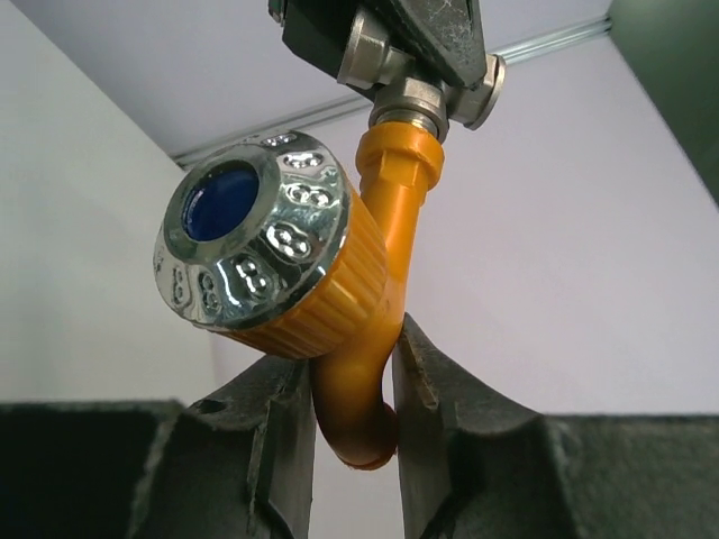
Is the surface at 338,489 nearer to the point the photo was taken from than the surface at 138,490? (Y/N)
N

Camera distance of the surface at 549,371? I need it in millimetres.
Roughly 712 mm from the viewpoint.

Between the surface at 483,61 and the surface at 273,393, which is further from where the shot was taken?
The surface at 483,61 sits farther back.

Camera-to-surface at 340,137 range? I need it in millimetres.
The surface at 340,137 sits about 926 mm away.

